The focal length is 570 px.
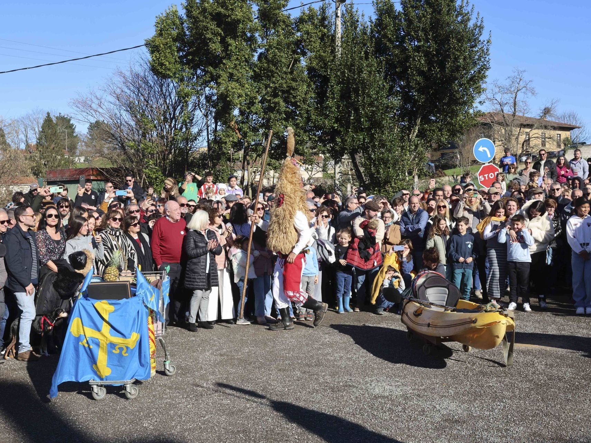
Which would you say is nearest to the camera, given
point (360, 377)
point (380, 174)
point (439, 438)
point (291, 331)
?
point (439, 438)

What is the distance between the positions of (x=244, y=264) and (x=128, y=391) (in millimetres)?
3935

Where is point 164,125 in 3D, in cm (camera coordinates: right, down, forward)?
(-542, -397, 2383)

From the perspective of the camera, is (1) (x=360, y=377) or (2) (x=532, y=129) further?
(2) (x=532, y=129)

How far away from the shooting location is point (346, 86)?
831 inches

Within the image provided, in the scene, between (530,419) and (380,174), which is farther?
(380,174)

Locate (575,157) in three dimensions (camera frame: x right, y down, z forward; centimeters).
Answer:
(776, -177, 1585)

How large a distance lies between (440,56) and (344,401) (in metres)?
18.2

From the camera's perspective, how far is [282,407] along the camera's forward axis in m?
5.42

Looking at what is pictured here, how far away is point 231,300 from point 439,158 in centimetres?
4122

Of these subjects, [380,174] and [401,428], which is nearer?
[401,428]

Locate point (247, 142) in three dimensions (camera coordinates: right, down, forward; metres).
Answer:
(-1.87, -3.07, 22.35)

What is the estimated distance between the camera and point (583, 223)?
9.62m

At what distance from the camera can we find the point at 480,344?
6293 mm

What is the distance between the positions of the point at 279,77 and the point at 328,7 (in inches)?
134

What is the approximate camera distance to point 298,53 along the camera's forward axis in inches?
891

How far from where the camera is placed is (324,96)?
22.4 meters

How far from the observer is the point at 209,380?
20.5 ft

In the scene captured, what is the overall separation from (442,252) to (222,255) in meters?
3.93

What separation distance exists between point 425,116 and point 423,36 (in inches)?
122

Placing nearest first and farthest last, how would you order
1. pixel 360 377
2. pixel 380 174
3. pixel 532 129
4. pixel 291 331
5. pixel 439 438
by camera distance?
pixel 439 438, pixel 360 377, pixel 291 331, pixel 380 174, pixel 532 129

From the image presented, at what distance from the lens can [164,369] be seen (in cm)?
651

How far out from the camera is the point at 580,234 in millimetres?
9613
